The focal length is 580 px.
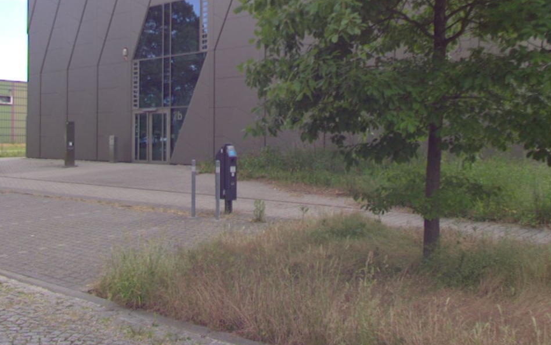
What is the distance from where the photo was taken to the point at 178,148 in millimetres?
25889

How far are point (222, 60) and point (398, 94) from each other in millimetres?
19911

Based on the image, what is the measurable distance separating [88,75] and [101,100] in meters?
2.00

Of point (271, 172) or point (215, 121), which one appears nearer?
point (271, 172)

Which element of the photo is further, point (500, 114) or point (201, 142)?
point (201, 142)

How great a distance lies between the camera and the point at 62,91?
31.2 meters

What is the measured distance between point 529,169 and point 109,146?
21384mm

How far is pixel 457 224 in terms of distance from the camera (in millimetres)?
10070

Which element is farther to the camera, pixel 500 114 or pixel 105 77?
pixel 105 77

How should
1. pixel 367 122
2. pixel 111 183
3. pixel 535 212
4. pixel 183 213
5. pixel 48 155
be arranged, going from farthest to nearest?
pixel 48 155 > pixel 111 183 > pixel 183 213 > pixel 535 212 > pixel 367 122

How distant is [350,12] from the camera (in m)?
4.93

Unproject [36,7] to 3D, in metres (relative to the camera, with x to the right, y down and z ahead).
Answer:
(-14.11, -9.41, 32.54)

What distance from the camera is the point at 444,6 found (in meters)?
6.49

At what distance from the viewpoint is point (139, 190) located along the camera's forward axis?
16.3m

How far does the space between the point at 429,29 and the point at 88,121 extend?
26235 mm

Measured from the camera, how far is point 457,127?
543 cm

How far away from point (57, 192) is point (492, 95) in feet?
42.2

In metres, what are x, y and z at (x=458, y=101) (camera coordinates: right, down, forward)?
(1.71, -0.66, 5.62)

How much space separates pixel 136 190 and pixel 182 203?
3.39m

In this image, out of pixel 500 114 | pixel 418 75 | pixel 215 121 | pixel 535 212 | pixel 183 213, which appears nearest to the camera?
pixel 418 75

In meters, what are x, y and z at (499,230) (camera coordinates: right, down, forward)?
(3.61, 0.89, 9.90)

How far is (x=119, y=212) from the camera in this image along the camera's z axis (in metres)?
12.2

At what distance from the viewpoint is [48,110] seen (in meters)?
32.3
